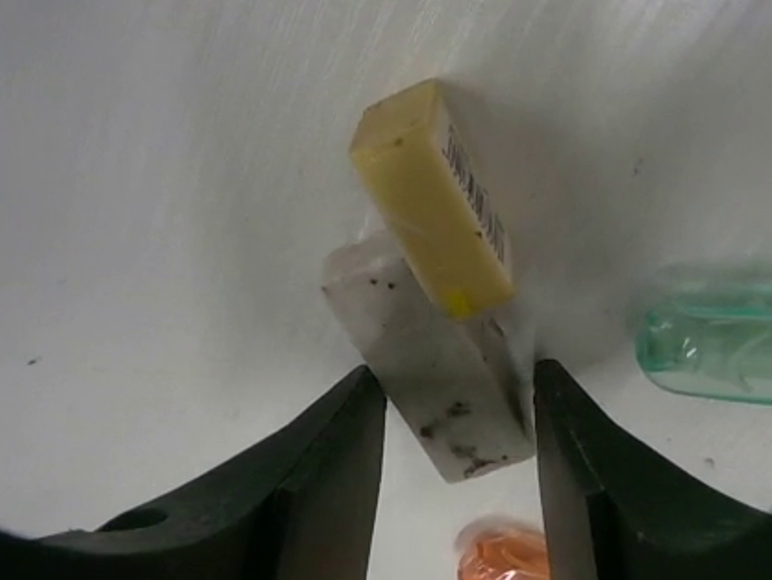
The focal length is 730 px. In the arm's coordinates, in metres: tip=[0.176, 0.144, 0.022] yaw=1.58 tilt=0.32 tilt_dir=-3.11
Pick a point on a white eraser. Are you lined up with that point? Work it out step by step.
White eraser: at (424, 371)
Spot straight below the gripper: (459, 377)
Error right in the picture ≈ -0.006 m
Error up in the picture ≈ 0.011 m
Picture right, in the arm's axes = (cos(yaw), sin(yaw)) = (cos(1.58), sin(1.58)) = (-0.009, 1.000)
Picture up, in the arm's axes = (-sin(yaw), cos(yaw)) = (-1.000, -0.009)
Move = error right × picture right + error up × picture up = -0.006 × (-0.009, 1.000) + 0.011 × (-1.000, -0.009) = (-0.011, -0.006) m
Goal = tip + move = (0.176, 0.144) + (-0.011, -0.006) = (0.165, 0.138) m
Distance to move = √((-0.011)² + (-0.006)²) = 0.013 m
Lined up (within 0.02 m)? 0.013 < 0.02, so yes
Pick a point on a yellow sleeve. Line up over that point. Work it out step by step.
Yellow sleeve: at (435, 195)
Spot straight below the gripper: (459, 377)
Error right in the picture ≈ -0.002 m
Error up in the picture ≈ 0.050 m
Picture right, in the arm's axes = (cos(yaw), sin(yaw)) = (cos(1.58), sin(1.58)) = (-0.009, 1.000)
Picture up, in the arm's axes = (-sin(yaw), cos(yaw)) = (-1.000, -0.009)
Move = error right × picture right + error up × picture up = -0.002 × (-0.009, 1.000) + 0.050 × (-1.000, -0.009) = (-0.050, -0.002) m
Goal = tip + move = (0.176, 0.144) + (-0.050, -0.002) = (0.126, 0.142) m
Distance to move = √((-0.050)² + (-0.002)²) = 0.050 m
Lined up to begin with (within 0.02 m)? 0.050 ≥ 0.02, so no
